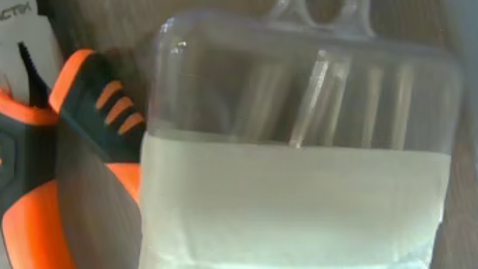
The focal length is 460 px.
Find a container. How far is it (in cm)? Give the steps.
Pixel: (303, 115)
Edge pixels: (143, 166), (446, 183)
Apparent size = √((446 − 143)² + (183 − 166)²) = 303 px
True size ≈ 6.6 cm
Depth = focal length × true size ÷ apparent size = 460 × 6.6 ÷ 303 = 10.0 cm
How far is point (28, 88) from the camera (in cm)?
11.8
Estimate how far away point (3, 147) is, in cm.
11.8
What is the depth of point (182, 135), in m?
0.088
